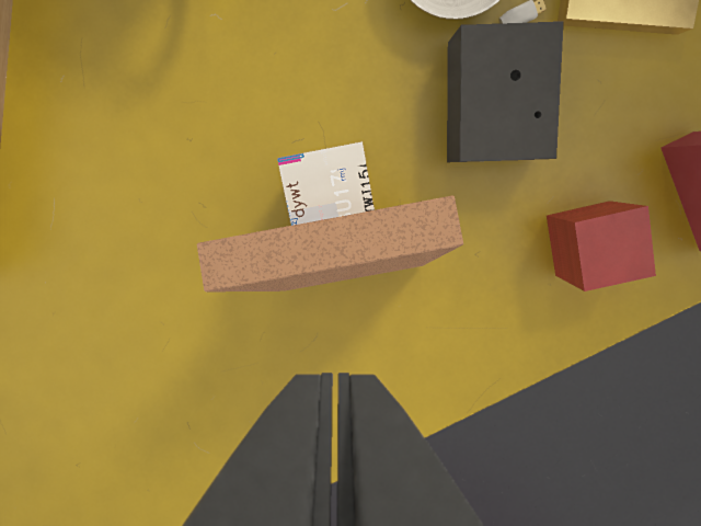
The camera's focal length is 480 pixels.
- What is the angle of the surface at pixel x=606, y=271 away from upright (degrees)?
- 90 degrees
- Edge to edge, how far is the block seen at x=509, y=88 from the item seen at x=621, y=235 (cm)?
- 4.1 centimeters
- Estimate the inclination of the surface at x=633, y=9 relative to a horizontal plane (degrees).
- 0 degrees
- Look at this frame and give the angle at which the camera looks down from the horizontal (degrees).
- 79 degrees
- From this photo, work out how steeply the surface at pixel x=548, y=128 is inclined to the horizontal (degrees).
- 0 degrees
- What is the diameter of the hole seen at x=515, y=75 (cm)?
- 0.6 centimeters
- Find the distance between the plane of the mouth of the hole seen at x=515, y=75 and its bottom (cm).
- 0.6 centimeters
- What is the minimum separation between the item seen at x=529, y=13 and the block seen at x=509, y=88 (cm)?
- 0.5 centimeters
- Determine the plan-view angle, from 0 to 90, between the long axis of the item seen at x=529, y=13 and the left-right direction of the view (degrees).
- 24 degrees
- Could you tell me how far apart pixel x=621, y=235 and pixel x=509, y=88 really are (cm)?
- 11.5 centimeters
